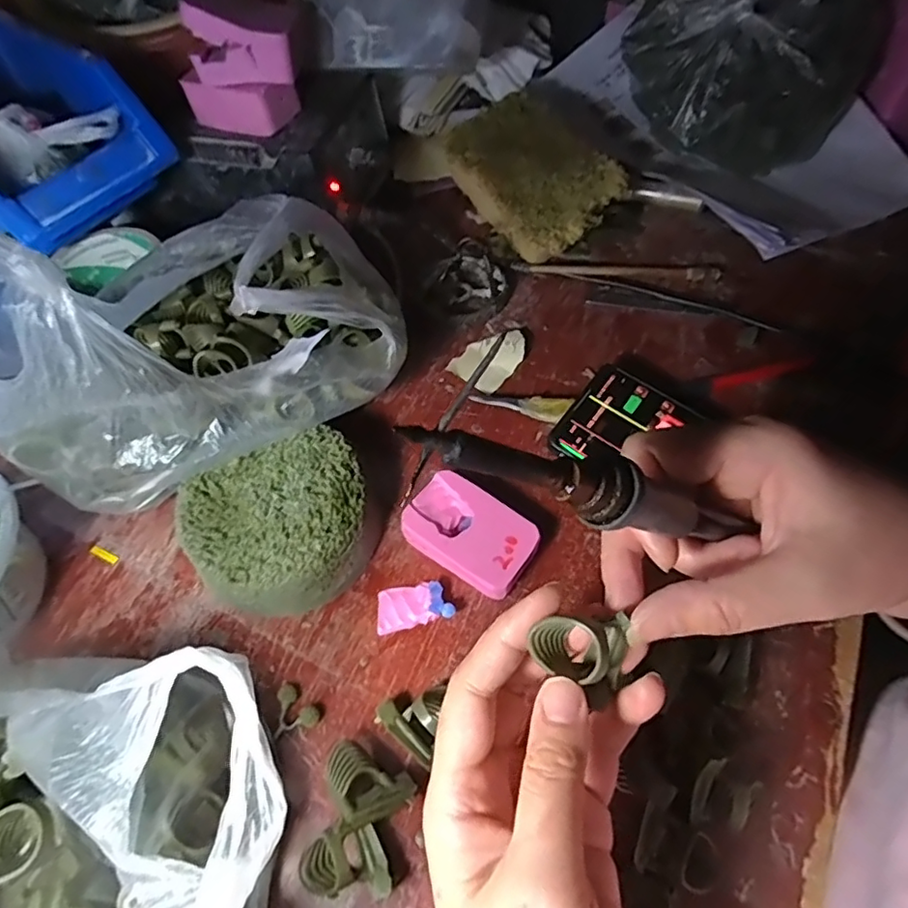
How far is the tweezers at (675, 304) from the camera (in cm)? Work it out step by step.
Edges: (588, 297), (784, 330)
Actual span parallel to the image plane ≈ 14.5 cm
Span in the image = √((784 - 588)² + (330 - 297)²) = 199 px
Focal length ≈ 570 px
Distance from the camera = focal length · actual span / span in the image = 570 · 14.5 / 199 = 41.5 cm
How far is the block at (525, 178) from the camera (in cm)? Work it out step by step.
Edges: (462, 122), (580, 240)
Actual span parallel to the image plane ≈ 13.1 cm
Span in the image = √((580 - 462)² + (240 - 122)²) = 167 px
Distance from the camera = focal length · actual span / span in the image = 570 · 13.1 / 167 = 44.7 cm
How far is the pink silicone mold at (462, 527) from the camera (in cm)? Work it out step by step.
Edges: (414, 496), (523, 569)
Actual span parallel to the image plane ≈ 7.4 cm
Span in the image = √((523 - 414)² + (569 - 496)²) = 131 px
Distance from the camera = focal length · actual span / span in the image = 570 · 7.4 / 131 = 32.2 cm
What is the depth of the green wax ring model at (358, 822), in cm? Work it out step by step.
Edges: (358, 743), (320, 896)
Actual span parallel to the image plane ≈ 7.0 cm
Span in the image = √((358 - 320)² + (896 - 743)²) = 158 px
Distance from the camera = focal length · actual span / span in the image = 570 · 7.0 / 158 = 25.3 cm
